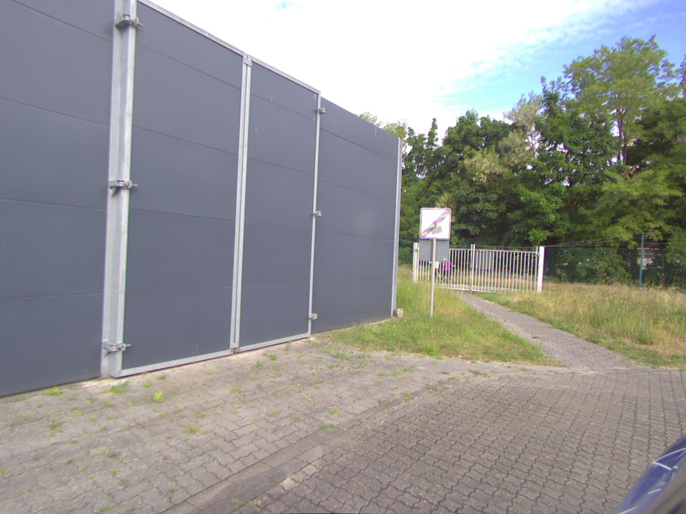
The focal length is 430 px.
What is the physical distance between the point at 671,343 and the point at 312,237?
6484 millimetres

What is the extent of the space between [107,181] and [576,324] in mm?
9256

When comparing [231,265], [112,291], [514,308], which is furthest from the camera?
[514,308]

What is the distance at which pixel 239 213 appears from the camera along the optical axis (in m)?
5.32

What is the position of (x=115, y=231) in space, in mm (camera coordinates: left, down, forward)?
(2297, -254, 4194)

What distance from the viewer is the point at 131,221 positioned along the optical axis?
4145 mm

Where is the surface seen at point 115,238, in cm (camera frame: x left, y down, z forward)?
(230, -18, 419)

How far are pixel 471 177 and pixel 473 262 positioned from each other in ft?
38.6

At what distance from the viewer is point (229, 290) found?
5.23 m

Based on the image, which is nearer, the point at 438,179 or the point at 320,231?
the point at 320,231

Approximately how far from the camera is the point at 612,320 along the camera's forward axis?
8976 millimetres

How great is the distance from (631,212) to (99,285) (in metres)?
28.2

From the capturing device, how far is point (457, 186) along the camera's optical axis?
96.4 ft

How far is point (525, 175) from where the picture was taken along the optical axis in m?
26.3

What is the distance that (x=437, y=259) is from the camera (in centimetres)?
2403

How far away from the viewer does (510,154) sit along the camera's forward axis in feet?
95.0

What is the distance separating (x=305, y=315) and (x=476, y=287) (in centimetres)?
1645

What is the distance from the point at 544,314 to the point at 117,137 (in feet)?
36.5

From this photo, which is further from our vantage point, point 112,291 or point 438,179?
point 438,179

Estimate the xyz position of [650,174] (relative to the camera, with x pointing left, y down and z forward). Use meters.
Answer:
(-15.68, -4.06, 22.46)

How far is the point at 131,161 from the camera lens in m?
4.15

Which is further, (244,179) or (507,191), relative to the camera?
(507,191)

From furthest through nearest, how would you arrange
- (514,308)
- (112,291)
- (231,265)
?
(514,308) > (231,265) > (112,291)
